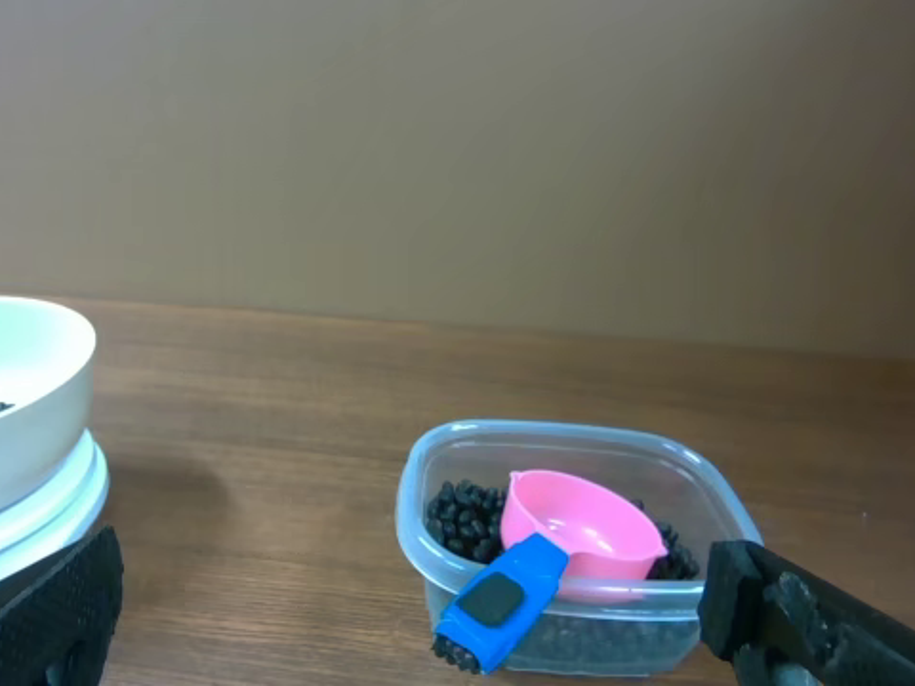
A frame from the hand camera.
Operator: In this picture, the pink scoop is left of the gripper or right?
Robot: Going by the photo, right.
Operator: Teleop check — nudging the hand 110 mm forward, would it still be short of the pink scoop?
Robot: Yes.
